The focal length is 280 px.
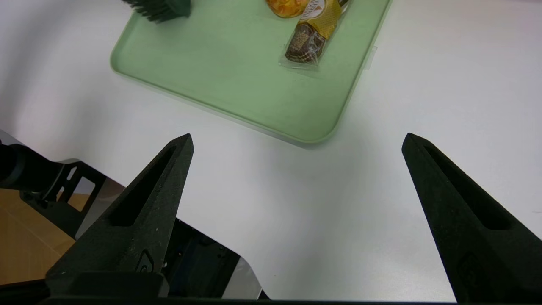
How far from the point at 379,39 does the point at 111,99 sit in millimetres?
394

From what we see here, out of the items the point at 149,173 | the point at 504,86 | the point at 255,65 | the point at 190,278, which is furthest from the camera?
the point at 190,278

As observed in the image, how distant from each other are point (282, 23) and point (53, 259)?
161.9cm

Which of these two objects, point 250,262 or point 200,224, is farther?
point 200,224

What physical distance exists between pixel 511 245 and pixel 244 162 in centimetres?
28.5

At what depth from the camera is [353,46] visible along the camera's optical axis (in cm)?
32.4

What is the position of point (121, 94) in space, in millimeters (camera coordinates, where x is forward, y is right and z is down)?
(423, -235, -93)

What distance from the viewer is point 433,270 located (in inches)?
9.87

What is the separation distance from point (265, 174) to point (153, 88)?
0.223 meters

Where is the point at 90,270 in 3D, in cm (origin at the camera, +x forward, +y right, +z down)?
(6.0, -4.0, 2.6)

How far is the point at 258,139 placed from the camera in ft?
1.100

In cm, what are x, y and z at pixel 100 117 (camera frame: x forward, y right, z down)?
(42.5, -26.9, -5.8)

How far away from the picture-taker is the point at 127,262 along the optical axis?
0.067 metres

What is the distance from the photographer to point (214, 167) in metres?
0.344

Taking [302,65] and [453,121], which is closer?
[453,121]

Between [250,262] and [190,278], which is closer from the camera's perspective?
[250,262]

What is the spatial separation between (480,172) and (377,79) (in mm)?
139

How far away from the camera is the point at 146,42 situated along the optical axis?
431mm

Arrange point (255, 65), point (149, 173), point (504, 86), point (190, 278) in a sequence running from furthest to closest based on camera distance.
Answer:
point (190, 278) > point (255, 65) > point (504, 86) > point (149, 173)

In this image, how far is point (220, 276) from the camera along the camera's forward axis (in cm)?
43.1

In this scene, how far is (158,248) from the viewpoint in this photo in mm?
86

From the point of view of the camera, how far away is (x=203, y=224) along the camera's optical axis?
0.331 metres

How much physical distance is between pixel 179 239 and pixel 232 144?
0.702ft
